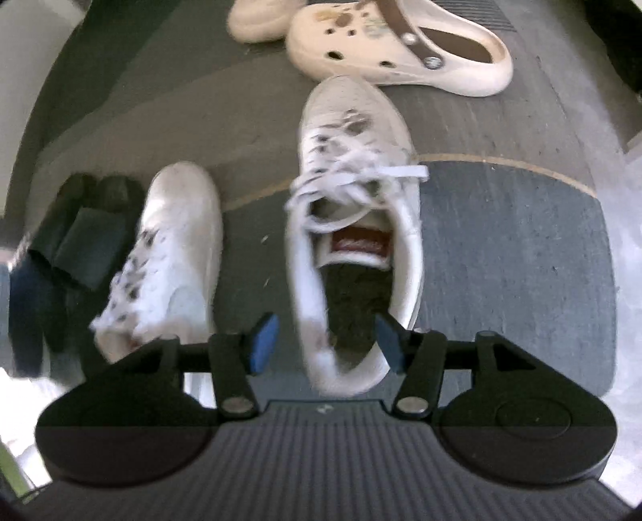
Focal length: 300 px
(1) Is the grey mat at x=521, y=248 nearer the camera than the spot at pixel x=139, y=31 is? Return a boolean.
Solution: true
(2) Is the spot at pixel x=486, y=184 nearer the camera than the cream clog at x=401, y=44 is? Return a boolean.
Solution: false
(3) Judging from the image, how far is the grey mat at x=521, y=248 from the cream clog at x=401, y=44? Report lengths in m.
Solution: 0.251 m
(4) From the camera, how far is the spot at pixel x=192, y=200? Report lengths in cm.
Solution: 27.5 cm
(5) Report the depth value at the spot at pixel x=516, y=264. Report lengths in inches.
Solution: 10.8 in
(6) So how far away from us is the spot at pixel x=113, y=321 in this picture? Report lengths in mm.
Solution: 196 mm
